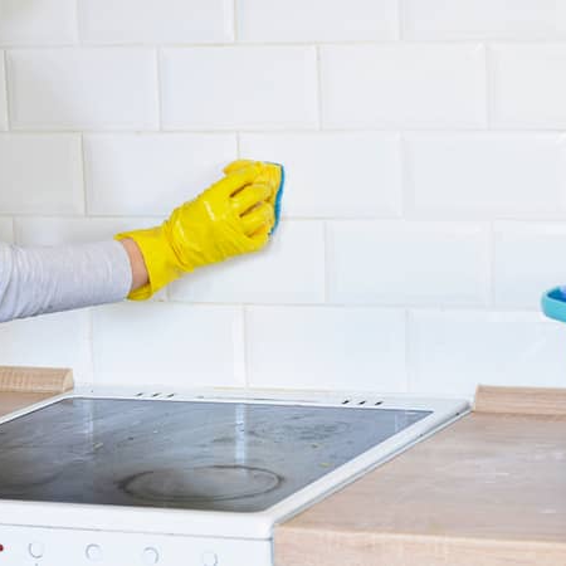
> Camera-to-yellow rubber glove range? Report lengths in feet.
8.1
